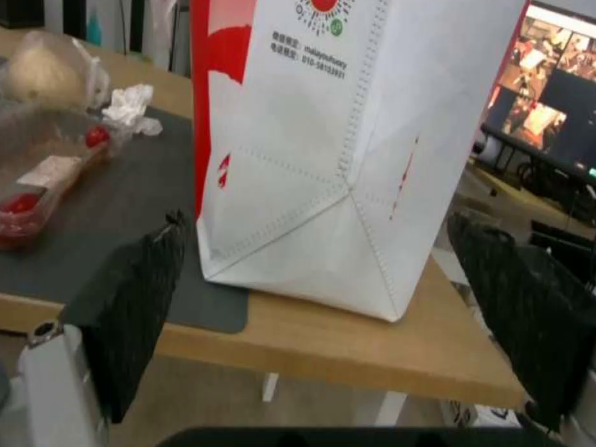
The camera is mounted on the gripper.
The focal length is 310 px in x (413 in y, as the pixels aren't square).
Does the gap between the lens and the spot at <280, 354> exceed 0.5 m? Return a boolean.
False
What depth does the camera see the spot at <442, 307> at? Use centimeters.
37.4
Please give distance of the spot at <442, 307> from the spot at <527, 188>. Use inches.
39.4
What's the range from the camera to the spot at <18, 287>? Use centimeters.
22.9
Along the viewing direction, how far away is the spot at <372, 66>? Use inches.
9.4
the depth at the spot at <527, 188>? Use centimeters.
111.7
